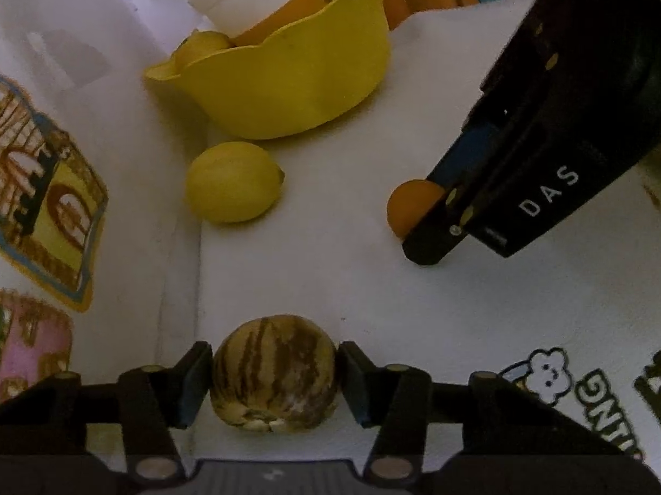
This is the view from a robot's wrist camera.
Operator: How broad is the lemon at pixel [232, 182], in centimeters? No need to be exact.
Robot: about 6 cm
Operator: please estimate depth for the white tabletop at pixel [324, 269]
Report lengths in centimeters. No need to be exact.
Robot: about 21 cm
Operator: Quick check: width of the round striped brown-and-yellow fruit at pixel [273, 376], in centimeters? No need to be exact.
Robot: about 4 cm
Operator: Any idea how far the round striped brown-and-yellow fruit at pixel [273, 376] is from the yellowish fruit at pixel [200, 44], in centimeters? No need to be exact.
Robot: about 27 cm
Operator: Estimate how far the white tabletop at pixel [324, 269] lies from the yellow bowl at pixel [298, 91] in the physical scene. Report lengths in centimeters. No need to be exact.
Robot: about 13 cm
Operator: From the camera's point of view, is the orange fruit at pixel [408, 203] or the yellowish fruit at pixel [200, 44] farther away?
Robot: the yellowish fruit
